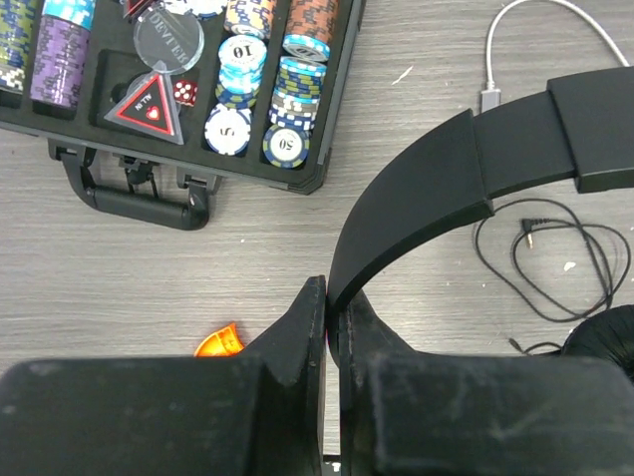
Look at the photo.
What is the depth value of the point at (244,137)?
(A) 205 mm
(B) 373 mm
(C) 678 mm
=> (B)
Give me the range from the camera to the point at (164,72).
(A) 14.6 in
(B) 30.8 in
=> (A)
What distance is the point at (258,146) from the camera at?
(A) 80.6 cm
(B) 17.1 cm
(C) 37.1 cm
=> (C)
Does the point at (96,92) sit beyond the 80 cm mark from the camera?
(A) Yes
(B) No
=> (B)
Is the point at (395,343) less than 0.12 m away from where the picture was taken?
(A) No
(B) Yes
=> (B)
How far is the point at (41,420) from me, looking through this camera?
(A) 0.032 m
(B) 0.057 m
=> (A)
